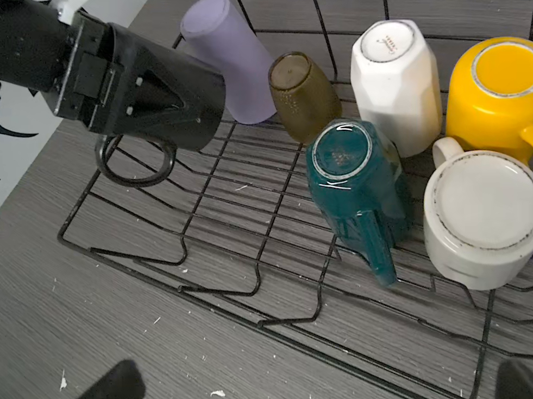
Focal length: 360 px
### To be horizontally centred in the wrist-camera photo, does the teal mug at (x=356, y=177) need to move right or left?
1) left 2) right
1

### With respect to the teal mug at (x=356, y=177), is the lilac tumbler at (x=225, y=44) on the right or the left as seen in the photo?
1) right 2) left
2

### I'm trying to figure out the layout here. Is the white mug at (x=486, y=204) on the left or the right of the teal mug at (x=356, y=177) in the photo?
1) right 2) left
1

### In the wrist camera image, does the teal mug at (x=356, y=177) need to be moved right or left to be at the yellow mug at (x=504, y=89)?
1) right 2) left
1

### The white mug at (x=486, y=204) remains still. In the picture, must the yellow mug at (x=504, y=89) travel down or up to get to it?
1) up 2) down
2

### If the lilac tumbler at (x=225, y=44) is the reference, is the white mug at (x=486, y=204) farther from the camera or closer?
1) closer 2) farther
1

